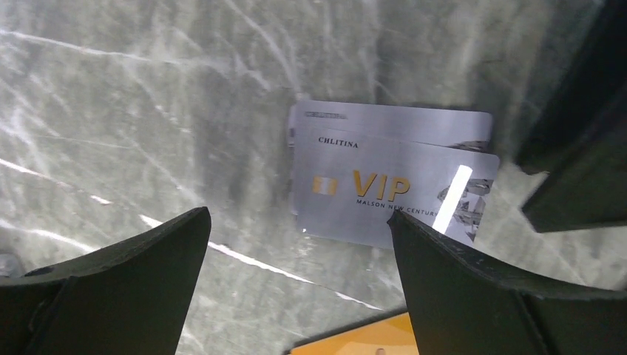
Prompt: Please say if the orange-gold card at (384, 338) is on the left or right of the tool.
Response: right

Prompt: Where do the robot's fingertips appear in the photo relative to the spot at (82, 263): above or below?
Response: above

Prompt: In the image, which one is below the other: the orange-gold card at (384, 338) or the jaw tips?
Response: the orange-gold card at (384, 338)

